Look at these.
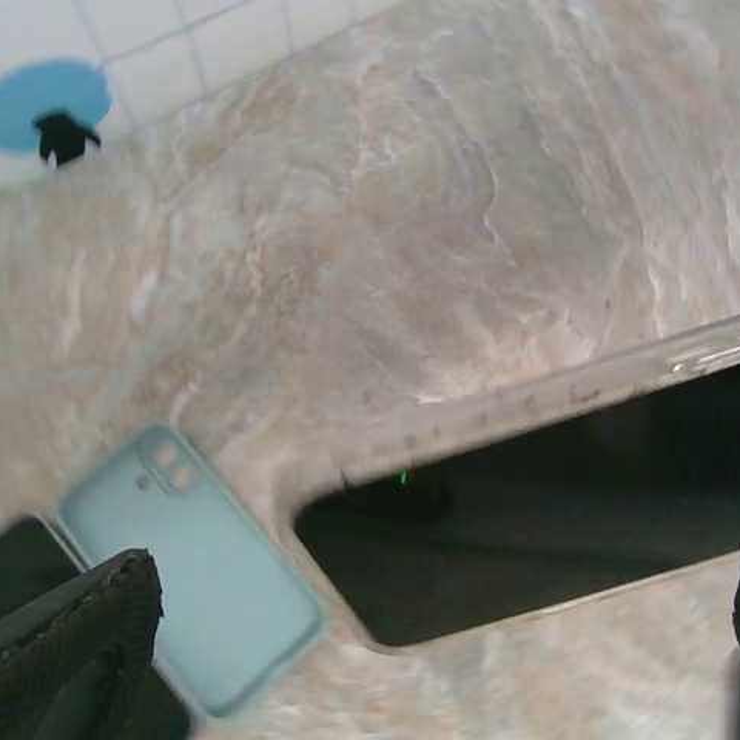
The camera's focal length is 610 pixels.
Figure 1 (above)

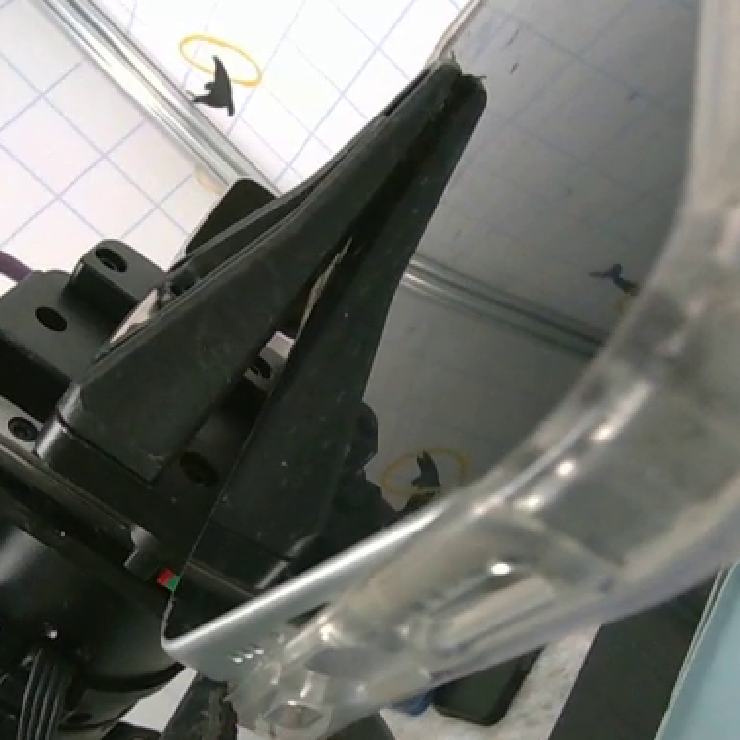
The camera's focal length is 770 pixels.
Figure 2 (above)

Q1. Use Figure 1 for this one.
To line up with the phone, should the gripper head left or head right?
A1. left

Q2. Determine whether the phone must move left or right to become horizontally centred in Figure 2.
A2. left

